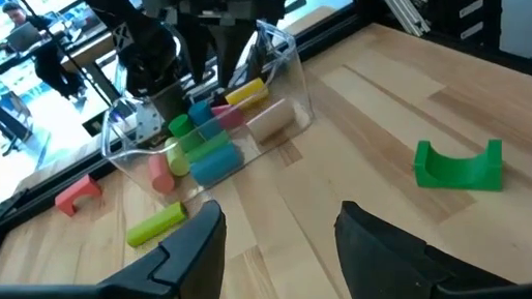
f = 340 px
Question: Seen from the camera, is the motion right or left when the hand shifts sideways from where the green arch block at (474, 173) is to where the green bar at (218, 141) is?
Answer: left

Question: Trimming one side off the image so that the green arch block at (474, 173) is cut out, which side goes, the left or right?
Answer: right

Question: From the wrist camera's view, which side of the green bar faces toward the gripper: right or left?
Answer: right

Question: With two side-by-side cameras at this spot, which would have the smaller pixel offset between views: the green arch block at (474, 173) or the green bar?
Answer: the green bar

